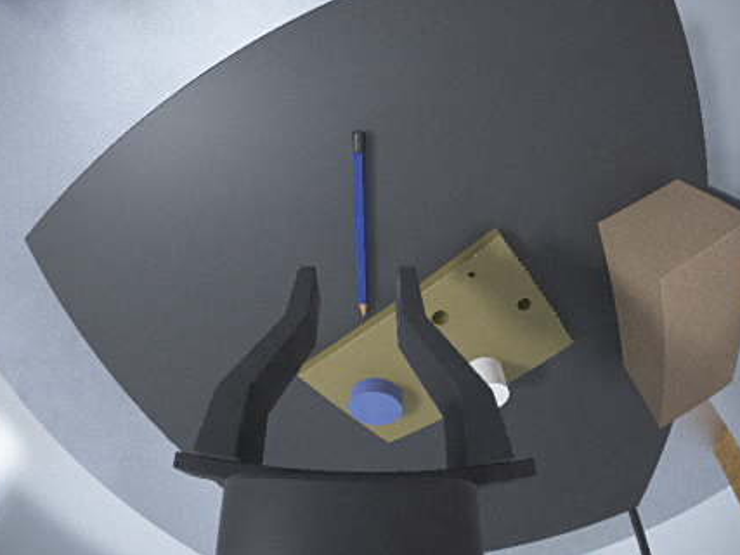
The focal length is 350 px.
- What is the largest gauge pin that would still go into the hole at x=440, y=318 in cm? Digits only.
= 1.2
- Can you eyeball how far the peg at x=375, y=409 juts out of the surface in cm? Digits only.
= 1.5
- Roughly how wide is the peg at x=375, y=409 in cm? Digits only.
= 4.1
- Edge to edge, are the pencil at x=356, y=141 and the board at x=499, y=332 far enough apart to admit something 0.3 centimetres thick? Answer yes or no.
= Yes.
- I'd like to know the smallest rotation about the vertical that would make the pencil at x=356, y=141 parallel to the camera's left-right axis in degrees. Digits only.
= 89
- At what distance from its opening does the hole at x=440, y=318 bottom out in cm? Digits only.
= 0.8
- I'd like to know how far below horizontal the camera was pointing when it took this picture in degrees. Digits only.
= 61
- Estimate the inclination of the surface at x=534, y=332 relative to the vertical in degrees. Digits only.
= 90
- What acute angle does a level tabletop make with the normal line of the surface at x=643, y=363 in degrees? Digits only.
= 0
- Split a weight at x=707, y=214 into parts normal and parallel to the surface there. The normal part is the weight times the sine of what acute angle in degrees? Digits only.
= 0
